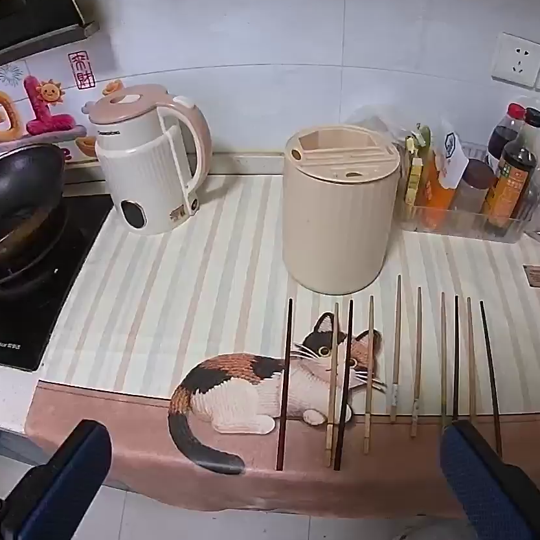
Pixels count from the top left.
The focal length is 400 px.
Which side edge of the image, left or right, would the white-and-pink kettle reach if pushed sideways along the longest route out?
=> Right.
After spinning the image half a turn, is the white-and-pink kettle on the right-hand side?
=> Yes.
